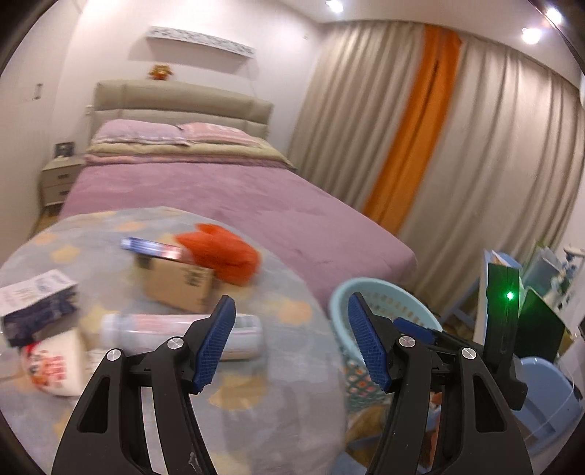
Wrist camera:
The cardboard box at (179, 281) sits 0.243 m from the camera.
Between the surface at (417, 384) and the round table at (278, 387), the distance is 0.208 m.
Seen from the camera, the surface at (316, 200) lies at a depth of 1.450 m.
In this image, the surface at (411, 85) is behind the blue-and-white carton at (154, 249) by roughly 1.233 m.
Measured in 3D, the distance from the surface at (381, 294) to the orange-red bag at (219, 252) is 0.373 m.
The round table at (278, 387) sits 0.212 m from the camera.
